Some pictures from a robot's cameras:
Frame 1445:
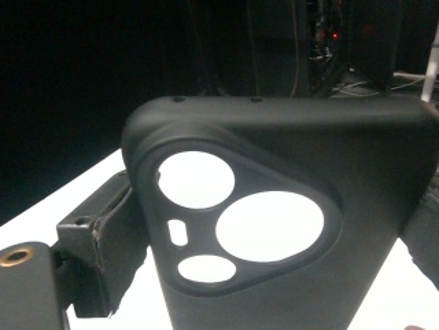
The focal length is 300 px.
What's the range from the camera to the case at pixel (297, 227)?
About 8.0 cm.

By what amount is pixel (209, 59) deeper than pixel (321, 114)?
145.5 cm farther.

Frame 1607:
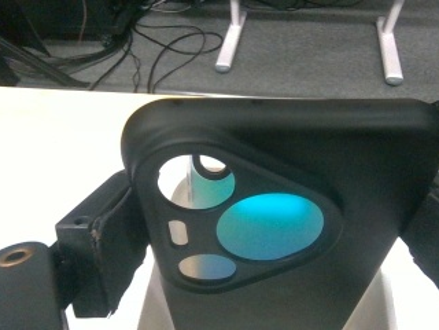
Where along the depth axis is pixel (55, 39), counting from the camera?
Around 145.2 cm.

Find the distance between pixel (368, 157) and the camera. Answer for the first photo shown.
Around 6.9 cm.

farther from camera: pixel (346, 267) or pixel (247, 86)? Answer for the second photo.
Pixel (247, 86) is further away.

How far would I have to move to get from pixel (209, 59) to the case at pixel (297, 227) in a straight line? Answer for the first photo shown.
I get 154.5 cm.

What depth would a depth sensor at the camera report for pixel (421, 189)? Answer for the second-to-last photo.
7.4 cm or so.

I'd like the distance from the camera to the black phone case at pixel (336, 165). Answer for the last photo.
Depth: 6.8 cm.

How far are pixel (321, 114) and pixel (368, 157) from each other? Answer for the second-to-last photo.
~1.6 cm

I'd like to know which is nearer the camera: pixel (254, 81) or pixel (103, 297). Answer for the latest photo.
Pixel (103, 297), I think.

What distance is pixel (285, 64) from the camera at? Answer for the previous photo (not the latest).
Maybe 146.1 cm.

